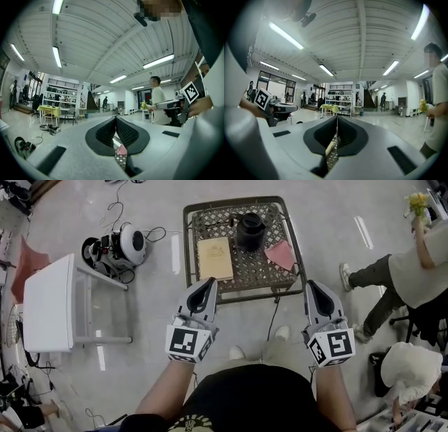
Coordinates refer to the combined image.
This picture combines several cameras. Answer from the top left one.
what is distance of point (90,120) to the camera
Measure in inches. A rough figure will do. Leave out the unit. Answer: 106
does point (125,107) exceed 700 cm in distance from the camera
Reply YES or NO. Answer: NO
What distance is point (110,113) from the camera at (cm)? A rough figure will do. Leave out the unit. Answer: 445
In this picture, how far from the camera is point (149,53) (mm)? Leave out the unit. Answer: 1572
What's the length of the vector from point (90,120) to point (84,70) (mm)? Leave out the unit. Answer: 2924
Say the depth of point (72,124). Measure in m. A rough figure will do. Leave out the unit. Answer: 1.79
